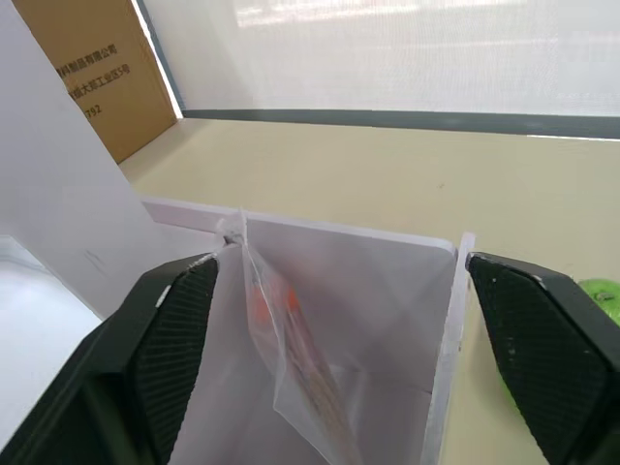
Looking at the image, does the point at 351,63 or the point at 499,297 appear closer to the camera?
the point at 499,297

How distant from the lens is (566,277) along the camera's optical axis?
74 mm

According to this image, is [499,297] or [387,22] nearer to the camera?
[499,297]

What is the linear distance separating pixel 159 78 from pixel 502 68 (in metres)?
0.531

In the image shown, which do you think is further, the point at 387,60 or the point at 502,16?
the point at 387,60

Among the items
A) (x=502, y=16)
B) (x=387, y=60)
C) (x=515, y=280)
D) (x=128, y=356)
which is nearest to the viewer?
(x=128, y=356)

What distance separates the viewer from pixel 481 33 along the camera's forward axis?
483 millimetres

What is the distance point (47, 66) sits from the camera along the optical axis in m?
0.101

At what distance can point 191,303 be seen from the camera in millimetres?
82

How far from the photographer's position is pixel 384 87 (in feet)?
1.915

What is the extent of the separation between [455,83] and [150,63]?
1.574 feet

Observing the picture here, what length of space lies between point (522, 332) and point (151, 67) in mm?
687

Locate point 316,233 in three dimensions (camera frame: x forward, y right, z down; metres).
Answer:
(0.167, 0.002, 0.002)

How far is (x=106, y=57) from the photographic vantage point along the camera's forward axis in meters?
0.541

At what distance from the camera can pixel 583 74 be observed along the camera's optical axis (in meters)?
0.461

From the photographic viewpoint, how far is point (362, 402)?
227 millimetres

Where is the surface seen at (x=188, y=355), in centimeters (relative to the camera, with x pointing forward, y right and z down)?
(7.8, -2.5, 2.6)

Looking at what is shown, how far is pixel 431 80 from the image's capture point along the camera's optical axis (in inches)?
21.54

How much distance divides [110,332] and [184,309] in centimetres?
1.7

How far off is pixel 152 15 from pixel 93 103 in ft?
0.839

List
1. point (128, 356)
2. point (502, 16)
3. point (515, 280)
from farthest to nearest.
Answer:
1. point (502, 16)
2. point (515, 280)
3. point (128, 356)

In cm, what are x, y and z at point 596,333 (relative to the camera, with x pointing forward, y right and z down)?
(6.1, 4.7, 1.7)
